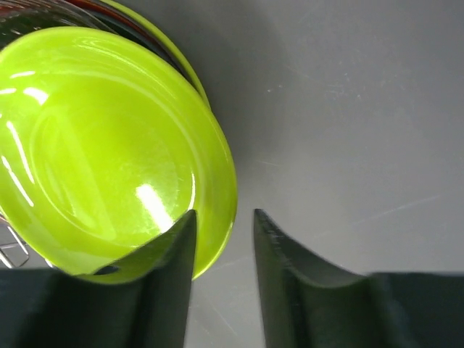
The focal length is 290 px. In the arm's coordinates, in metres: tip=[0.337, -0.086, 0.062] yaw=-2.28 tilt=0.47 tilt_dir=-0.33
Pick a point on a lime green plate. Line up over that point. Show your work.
Lime green plate: pixel (113, 148)
Spot straight below the gripper: (224, 214)
Offset right in the picture ≈ -0.065 m
Offset up in the picture ≈ 0.028 m
Picture right, in the arm's axes = (cos(yaw), sin(yaw)) = (cos(-2.28), sin(-2.28)) = (-0.651, -0.759)
Picture up, in the arm's axes = (-sin(yaw), cos(yaw)) = (0.759, -0.651)
Move = offset right × picture right + offset up × picture up = -0.065 × (-0.651, -0.759) + 0.028 × (0.759, -0.651) = (0.064, 0.031) m
Goal = tip + move = (0.337, -0.086) + (0.064, 0.031) = (0.401, -0.055) m
Length of the move = √(0.064² + 0.031²) = 0.071 m
Already lined up (within 0.02 m)? 0.071 ≥ 0.02, so no
